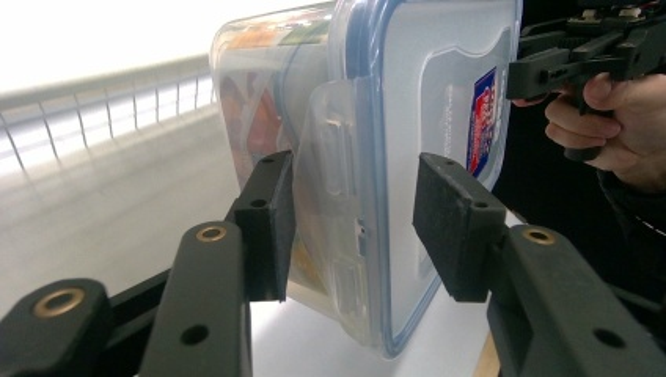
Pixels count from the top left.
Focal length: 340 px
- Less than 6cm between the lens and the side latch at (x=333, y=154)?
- no
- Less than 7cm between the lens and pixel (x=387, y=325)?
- no
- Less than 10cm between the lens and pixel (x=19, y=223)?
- no
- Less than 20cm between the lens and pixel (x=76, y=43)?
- no
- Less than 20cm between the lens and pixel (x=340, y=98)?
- yes
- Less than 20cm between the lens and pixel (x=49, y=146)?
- no
